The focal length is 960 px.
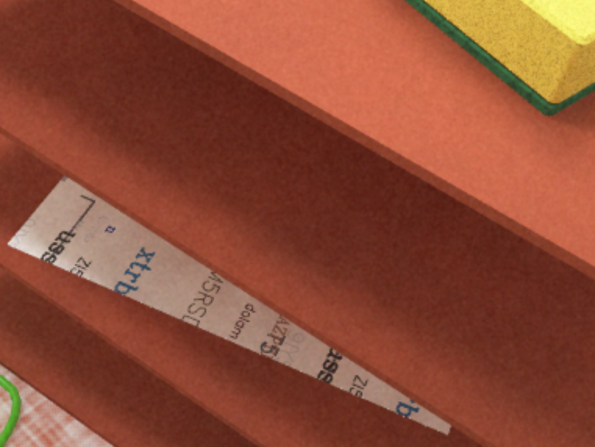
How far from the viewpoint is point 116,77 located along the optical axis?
54.0 cm

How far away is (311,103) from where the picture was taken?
1.183ft

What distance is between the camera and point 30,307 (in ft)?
2.442

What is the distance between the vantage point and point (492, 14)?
1.219 feet

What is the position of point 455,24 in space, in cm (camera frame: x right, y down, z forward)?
(6.5, -8.2, 39.0)

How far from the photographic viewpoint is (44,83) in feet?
1.735

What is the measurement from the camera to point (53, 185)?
65.3 cm

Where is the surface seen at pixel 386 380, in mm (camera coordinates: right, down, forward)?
(41, 72, 446)

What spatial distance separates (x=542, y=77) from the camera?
366 millimetres

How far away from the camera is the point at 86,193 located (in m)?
0.653

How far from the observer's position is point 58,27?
0.559 m

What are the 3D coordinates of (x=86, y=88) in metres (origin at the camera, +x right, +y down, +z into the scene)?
(-0.115, -0.074, 0.531)

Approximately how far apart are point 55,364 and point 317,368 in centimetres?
22.5
